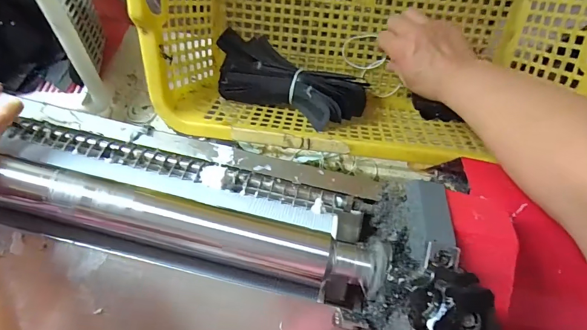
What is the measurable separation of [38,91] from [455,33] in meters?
0.57

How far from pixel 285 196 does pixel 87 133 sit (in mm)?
230

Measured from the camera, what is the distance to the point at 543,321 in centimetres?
31.2

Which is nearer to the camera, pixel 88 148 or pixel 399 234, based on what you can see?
pixel 399 234

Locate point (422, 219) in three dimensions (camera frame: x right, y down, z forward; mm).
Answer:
(93, 39, 258)

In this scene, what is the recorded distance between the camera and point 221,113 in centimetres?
47.3

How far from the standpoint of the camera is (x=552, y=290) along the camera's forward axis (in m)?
0.31

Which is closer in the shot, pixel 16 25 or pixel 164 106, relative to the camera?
pixel 164 106

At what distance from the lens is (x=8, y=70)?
49.9 cm

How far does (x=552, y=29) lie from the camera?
42.3 cm

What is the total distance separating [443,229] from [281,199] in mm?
159

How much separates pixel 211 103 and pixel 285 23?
15.5 centimetres

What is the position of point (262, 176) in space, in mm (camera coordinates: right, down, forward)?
(-32, 12, 379)

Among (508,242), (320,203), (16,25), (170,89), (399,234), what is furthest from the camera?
(16,25)

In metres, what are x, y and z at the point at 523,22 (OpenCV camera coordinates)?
(0.302, -0.187, 0.467)

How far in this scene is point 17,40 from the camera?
502 mm

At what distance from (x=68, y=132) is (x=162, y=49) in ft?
0.46

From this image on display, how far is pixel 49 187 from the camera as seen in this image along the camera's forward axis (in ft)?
0.97

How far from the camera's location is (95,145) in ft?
1.25

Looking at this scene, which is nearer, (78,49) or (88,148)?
(88,148)

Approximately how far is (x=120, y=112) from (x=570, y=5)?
608 millimetres

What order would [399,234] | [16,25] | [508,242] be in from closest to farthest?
[508,242] → [399,234] → [16,25]

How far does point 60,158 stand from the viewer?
0.36m
